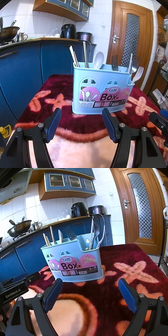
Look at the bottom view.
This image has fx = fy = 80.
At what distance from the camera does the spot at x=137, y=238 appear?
120.6 centimetres.

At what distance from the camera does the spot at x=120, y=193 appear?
104.1 centimetres.

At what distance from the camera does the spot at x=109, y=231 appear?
148.4 centimetres.

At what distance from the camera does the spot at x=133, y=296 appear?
6.2 centimetres.

